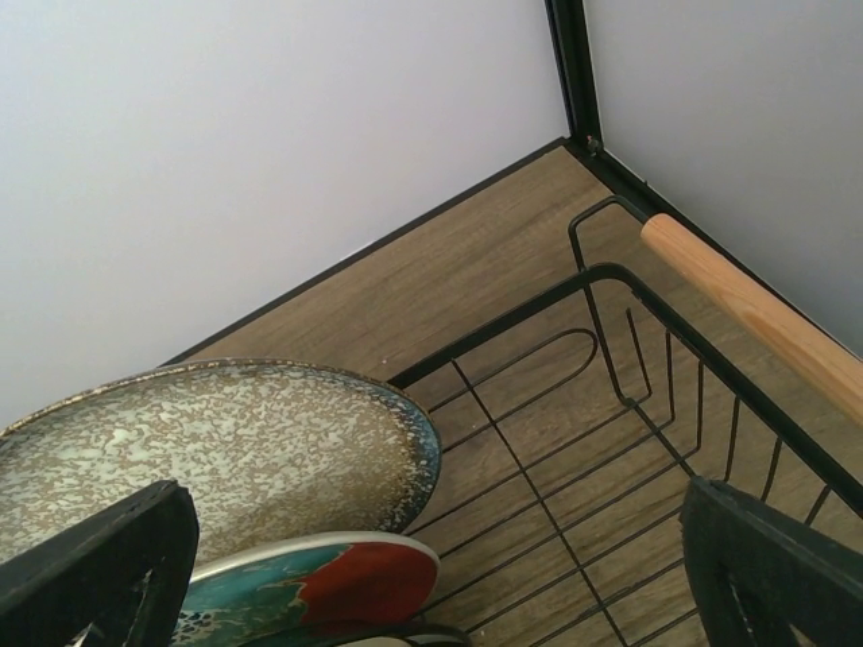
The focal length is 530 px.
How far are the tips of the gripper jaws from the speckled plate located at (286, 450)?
Something like 23.3 cm.
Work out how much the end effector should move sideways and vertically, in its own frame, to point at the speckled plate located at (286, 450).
Aligning the claw with the speckled plate located at (286, 450) in gripper coordinates takes 8.8 cm to the left and 12.7 cm down.
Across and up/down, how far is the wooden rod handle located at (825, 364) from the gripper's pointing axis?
Move 15.3 cm to the right and 3.0 cm down.
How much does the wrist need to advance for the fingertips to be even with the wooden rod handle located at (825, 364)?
It's 10.9 cm.
